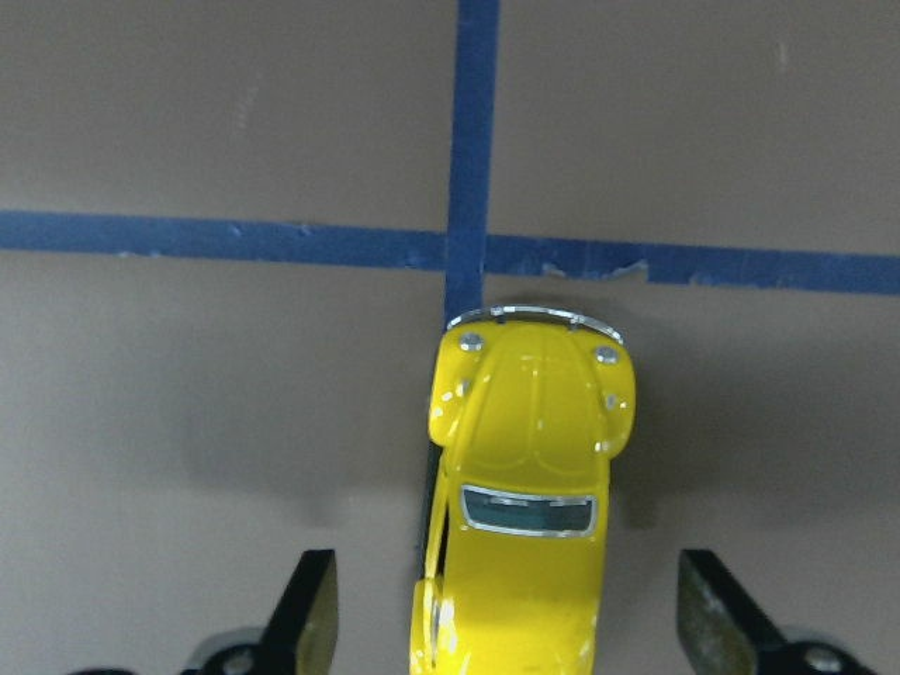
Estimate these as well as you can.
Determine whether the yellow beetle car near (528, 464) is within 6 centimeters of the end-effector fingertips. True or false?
True.
